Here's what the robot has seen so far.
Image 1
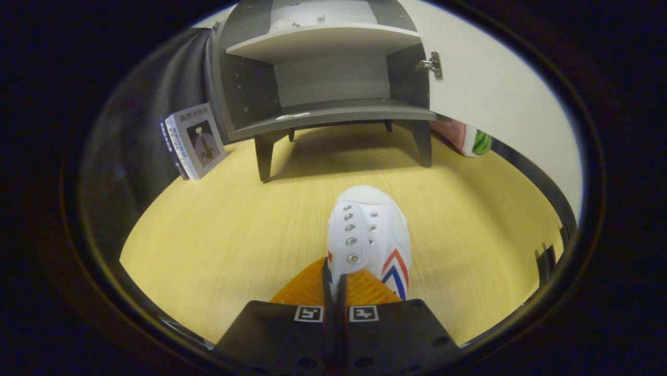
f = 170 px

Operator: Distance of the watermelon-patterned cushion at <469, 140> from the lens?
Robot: 24.8 centimeters
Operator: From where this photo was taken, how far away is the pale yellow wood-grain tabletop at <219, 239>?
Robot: 18.1 centimeters
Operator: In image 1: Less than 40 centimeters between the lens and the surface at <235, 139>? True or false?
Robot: true
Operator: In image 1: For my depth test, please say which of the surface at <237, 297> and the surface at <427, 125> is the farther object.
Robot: the surface at <427, 125>
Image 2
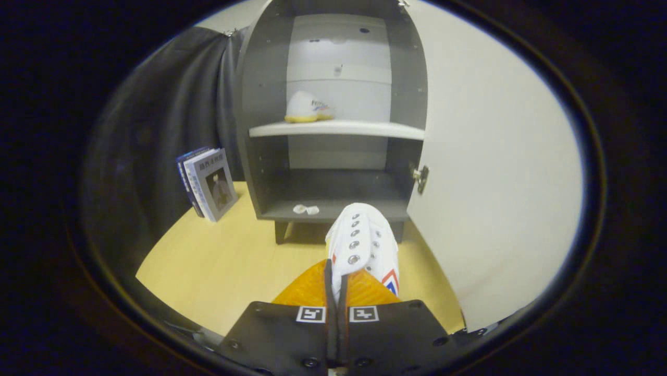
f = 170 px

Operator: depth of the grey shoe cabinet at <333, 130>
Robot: 26.3 centimeters
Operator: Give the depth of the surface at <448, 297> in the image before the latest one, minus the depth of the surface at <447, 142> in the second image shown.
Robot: -9.9 centimeters
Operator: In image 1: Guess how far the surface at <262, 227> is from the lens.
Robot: 19.6 centimeters
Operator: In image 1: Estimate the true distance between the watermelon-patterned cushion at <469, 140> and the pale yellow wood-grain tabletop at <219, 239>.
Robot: 46.8 centimeters
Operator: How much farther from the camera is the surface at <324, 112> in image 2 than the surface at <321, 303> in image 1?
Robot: 28.6 centimeters
